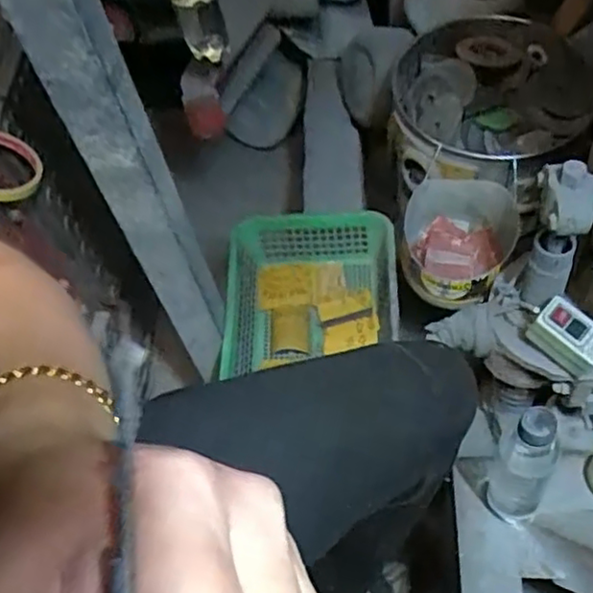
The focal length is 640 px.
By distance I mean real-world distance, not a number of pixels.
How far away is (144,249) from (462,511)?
1.319 feet

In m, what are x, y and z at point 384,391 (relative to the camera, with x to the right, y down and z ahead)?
(0.069, 0.075, 0.480)

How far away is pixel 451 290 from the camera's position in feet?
2.536

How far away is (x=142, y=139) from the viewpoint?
60.1 centimetres

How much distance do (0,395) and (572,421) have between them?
68.4 cm

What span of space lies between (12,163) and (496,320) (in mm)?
548

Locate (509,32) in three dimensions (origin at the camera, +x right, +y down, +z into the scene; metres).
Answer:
(0.309, -0.363, 0.942)

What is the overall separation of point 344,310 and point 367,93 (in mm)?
405

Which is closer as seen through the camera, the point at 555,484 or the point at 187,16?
the point at 555,484

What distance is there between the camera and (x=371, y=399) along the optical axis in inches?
19.02

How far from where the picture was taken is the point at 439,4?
102.5 cm

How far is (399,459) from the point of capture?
18.98 inches

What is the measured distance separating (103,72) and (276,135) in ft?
2.297

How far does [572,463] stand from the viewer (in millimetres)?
614

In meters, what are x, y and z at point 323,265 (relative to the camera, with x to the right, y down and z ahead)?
(0.046, -0.035, 0.905)

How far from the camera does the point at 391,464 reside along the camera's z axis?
1.593 ft

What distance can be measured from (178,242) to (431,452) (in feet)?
1.071

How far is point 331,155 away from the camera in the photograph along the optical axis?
1.141 m

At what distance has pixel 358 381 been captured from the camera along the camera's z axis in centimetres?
49.5

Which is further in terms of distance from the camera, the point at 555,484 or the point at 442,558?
the point at 442,558
